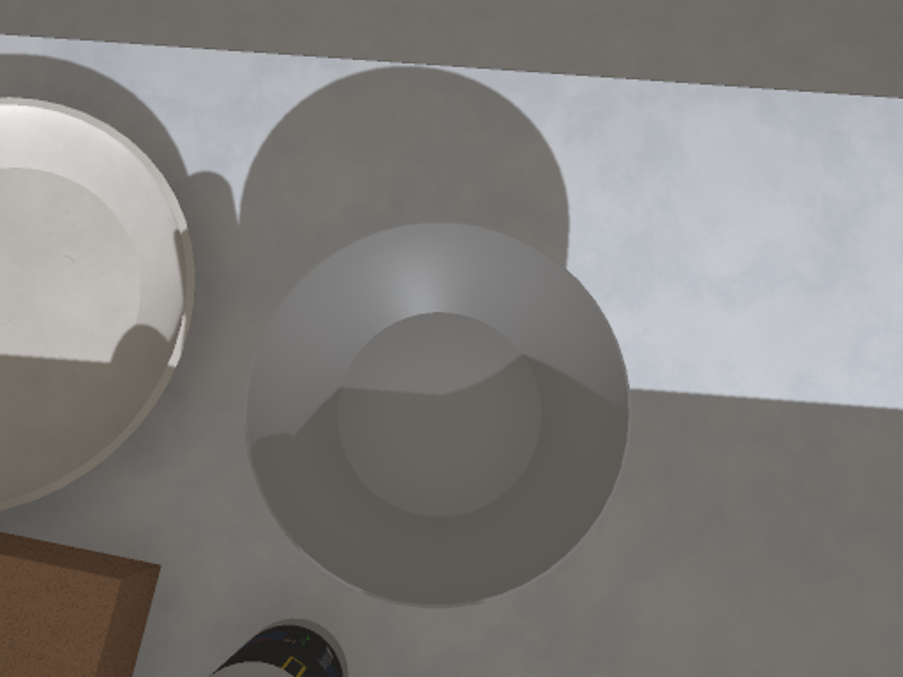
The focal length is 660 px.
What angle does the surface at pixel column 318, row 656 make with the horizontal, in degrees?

approximately 90°

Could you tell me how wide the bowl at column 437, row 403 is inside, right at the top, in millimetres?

approximately 181 millimeters

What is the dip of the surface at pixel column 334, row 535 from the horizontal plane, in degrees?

approximately 56°

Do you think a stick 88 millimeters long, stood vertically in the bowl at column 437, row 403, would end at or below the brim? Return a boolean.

false

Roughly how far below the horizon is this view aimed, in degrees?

approximately 79°

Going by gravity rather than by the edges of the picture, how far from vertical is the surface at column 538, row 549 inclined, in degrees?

approximately 31°

